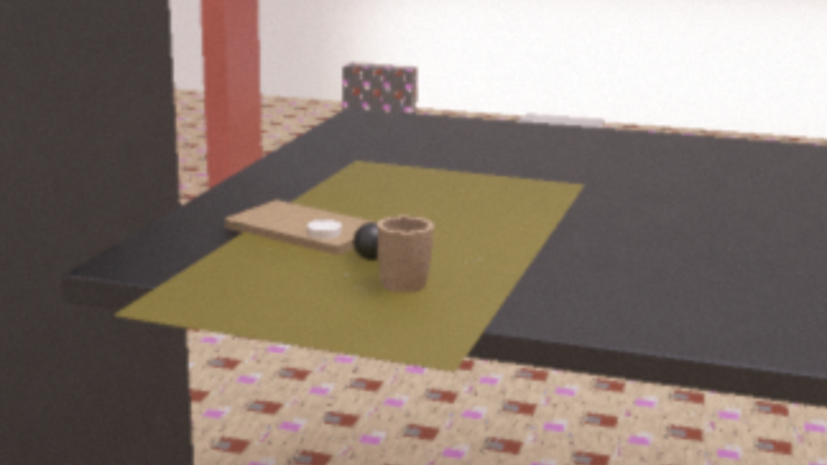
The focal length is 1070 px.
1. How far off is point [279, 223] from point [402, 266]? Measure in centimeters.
22.7
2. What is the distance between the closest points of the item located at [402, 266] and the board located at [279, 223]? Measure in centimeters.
8.5
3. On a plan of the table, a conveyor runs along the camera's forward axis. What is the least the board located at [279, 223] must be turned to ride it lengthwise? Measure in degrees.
58
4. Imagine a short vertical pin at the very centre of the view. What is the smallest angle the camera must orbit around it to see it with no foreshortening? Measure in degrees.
18
